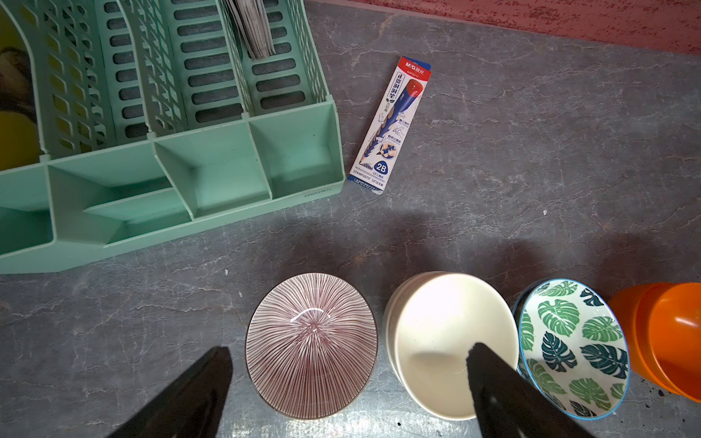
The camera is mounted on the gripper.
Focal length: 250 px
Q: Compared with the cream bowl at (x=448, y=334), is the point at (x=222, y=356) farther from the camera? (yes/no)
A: no
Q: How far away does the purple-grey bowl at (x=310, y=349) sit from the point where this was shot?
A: ~252 millimetres
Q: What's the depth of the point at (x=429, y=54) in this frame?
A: ~367 millimetres
